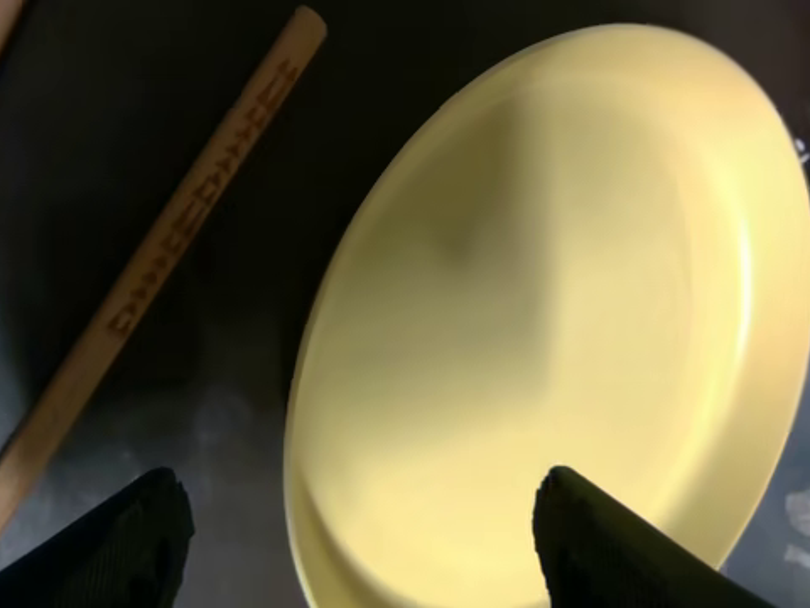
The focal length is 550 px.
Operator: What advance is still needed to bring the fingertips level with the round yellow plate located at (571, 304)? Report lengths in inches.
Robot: 2.8 inches.
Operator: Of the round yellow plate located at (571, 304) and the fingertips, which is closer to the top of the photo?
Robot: The round yellow plate located at (571, 304).
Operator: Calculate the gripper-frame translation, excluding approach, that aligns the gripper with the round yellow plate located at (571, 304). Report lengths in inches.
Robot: Right 2.5 inches / up 0.1 inches.
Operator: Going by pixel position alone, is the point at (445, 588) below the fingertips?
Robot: Yes.
